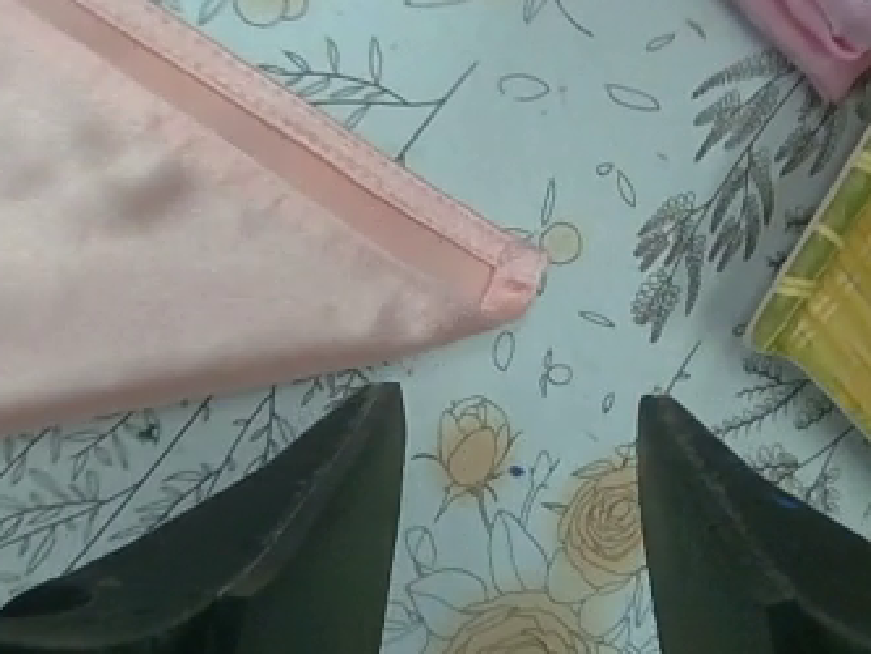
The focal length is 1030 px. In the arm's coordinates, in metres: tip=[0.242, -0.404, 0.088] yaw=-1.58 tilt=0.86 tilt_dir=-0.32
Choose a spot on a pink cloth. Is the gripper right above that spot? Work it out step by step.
Pink cloth: at (9, 202)
Where the gripper would land: (420, 363)
Offset right in the image ≈ -0.074 m
Offset up in the image ≈ 0.031 m
Image right, in the arm's axes = (cos(yaw), sin(yaw)) = (cos(-1.58), sin(-1.58)) = (-0.009, -1.000)
Image up, in the arm's axes = (-sin(yaw), cos(yaw)) = (1.000, -0.009)
Move = offset right × image right + offset up × image up = -0.074 × (-0.009, -1.000) + 0.031 × (1.000, -0.009) = (0.032, 0.074) m
New position = tip + move = (0.242, -0.404) + (0.032, 0.074) = (0.274, -0.330) m
Distance to move = √(0.032² + 0.074²) = 0.081 m
Lined up (within 0.02 m)? 0.081 ≥ 0.02, so no
